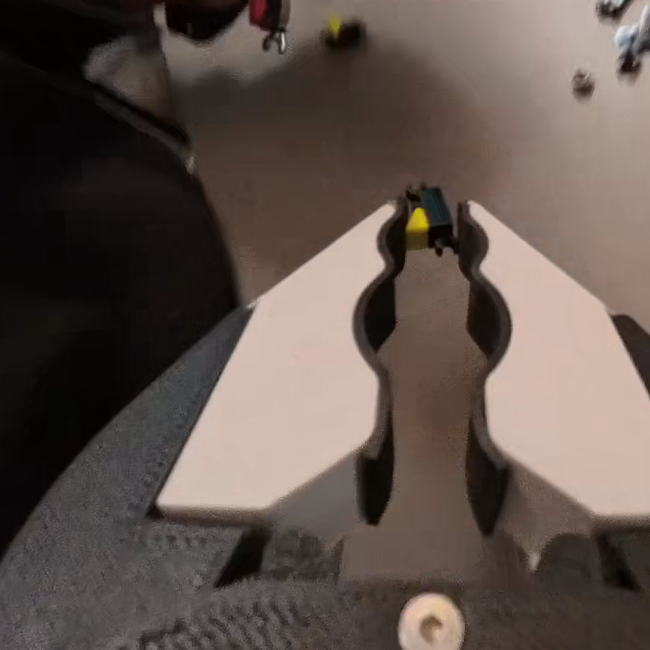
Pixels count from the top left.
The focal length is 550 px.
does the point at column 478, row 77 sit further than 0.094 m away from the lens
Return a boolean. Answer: true
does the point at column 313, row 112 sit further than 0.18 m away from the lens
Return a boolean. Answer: true
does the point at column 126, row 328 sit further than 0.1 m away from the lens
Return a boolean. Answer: true
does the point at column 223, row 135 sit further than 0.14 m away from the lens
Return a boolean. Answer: true
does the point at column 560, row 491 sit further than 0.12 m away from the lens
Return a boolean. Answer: false
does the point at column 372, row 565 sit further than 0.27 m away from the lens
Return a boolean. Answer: false
